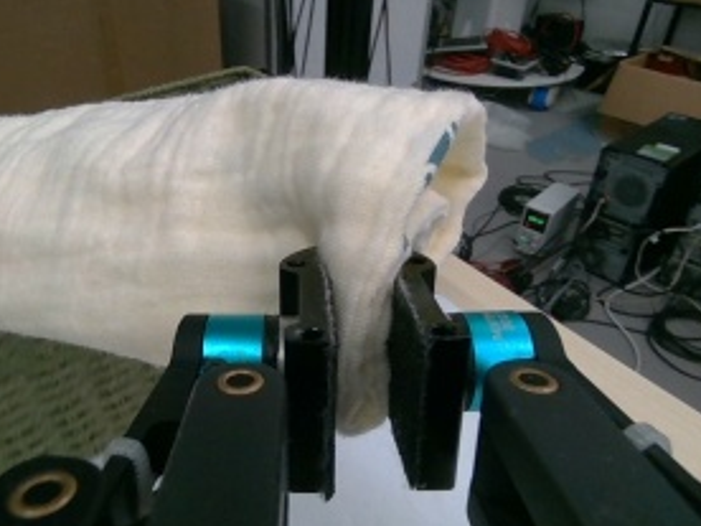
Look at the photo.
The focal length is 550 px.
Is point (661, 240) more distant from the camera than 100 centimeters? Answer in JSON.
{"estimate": true}
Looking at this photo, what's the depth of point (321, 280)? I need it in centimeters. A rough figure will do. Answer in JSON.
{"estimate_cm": 10}
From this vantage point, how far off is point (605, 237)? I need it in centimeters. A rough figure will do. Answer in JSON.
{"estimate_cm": 154}
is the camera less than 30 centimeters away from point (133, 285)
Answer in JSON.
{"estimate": true}
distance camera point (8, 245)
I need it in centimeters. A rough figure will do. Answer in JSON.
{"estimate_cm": 16}
